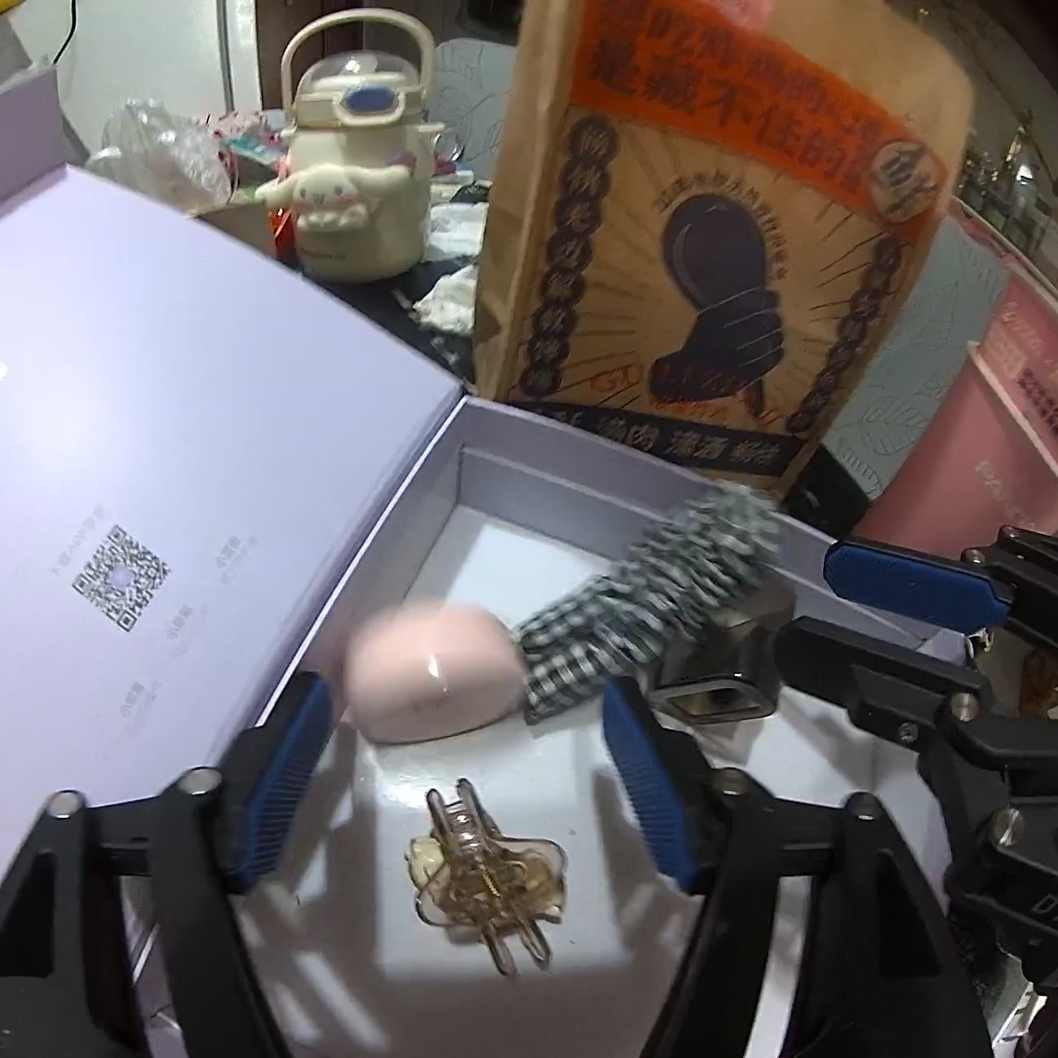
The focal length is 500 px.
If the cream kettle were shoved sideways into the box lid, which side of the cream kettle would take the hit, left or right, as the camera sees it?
Left
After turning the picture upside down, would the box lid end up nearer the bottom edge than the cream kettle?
No
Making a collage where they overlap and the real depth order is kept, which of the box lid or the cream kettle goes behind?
The cream kettle
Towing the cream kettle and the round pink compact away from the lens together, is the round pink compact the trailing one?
Yes
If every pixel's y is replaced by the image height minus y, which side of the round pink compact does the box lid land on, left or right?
Left
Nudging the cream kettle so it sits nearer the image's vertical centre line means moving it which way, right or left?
Right
